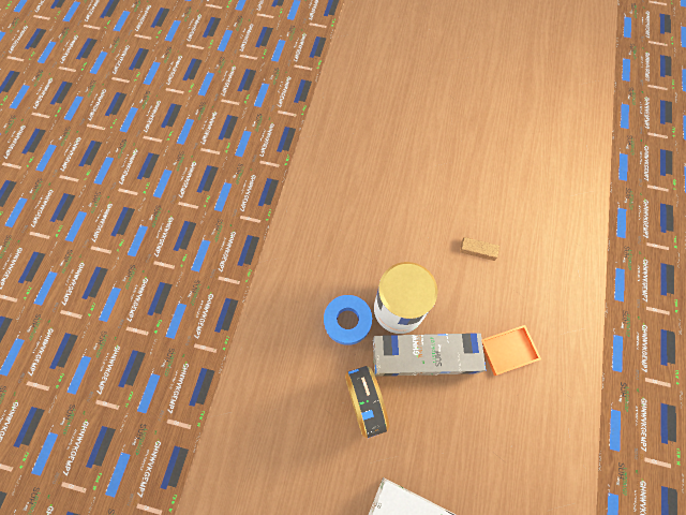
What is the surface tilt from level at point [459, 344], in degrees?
0

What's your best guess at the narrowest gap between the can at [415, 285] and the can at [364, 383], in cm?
6

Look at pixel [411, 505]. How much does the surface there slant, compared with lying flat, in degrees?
0

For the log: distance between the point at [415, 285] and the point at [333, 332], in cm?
14

